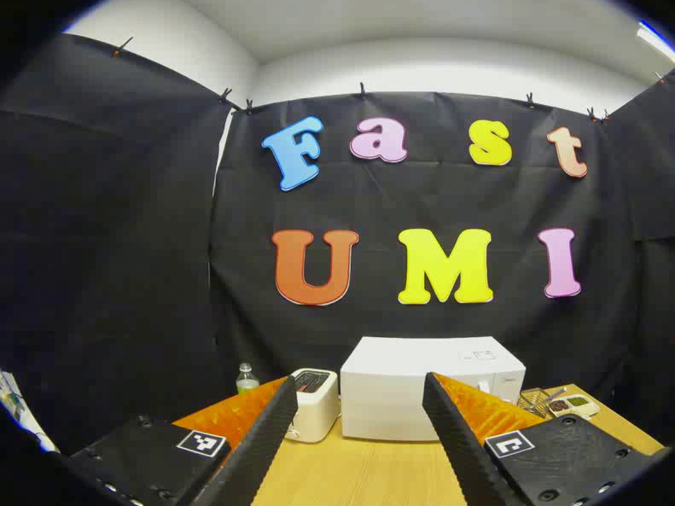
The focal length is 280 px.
In this image, the depth of the white toaster near (313, 404) is roughly 19.0 inches.
Of the pair the green-capped bottle near (247, 377) and the spot at pixel (235, 106), the one farther out is the spot at pixel (235, 106).
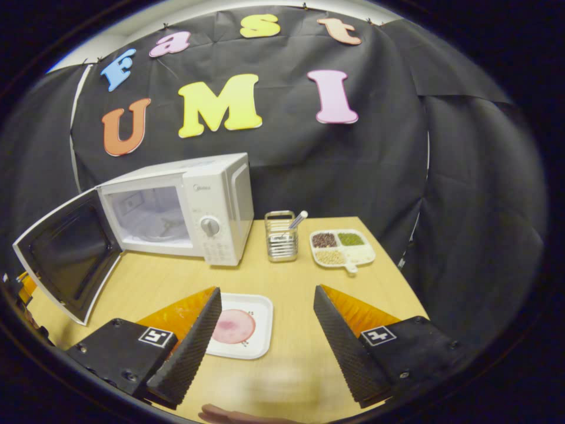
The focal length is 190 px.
In this image, the depth of the wooden table near (288, 277) is roughly 15.0 inches.
Of the pair the white tray near (259, 330) and the spot at pixel (342, 281), the one farther out is the spot at pixel (342, 281).
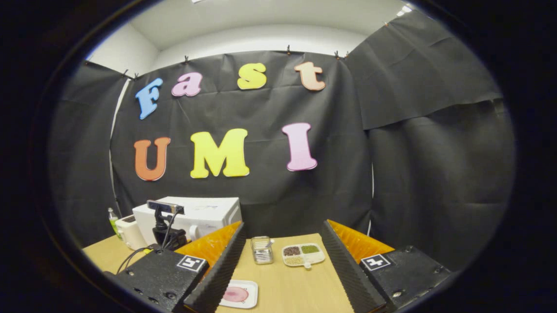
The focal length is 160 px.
In this image, the depth of the spot at pixel (296, 182) is roughly 32.8 inches.
